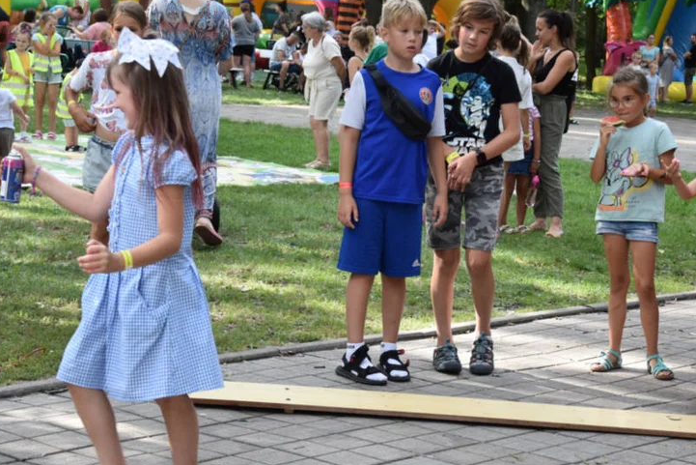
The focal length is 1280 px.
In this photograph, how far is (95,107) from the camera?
8.44 metres

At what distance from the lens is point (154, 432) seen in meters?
5.58

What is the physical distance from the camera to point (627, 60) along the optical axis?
107ft

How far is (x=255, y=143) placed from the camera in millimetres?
17567

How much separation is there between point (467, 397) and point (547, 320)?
7.61 ft

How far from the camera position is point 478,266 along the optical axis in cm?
708

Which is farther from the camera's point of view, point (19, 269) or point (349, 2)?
point (349, 2)

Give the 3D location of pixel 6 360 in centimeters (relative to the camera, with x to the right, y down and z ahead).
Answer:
(-175, 65, 661)

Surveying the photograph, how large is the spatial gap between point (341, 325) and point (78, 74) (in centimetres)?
312

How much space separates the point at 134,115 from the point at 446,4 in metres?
35.5

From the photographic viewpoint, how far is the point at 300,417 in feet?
19.6

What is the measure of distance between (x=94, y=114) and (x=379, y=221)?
104 inches

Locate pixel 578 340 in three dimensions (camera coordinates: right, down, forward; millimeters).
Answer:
(1438, 674, 7990)

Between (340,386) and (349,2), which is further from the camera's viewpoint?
(349,2)

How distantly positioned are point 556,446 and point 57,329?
3.05 m

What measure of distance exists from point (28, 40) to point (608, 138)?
37.3 ft

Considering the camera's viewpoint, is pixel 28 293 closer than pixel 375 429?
No

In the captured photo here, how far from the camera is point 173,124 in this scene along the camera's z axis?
173 inches

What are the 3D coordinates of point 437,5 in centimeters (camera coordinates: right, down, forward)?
(277, -700, 3948)

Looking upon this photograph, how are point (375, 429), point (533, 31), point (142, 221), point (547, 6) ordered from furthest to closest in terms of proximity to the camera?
point (547, 6), point (533, 31), point (375, 429), point (142, 221)

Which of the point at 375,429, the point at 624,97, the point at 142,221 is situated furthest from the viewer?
the point at 624,97

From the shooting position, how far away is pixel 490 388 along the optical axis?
6.74 metres

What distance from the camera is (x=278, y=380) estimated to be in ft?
21.8
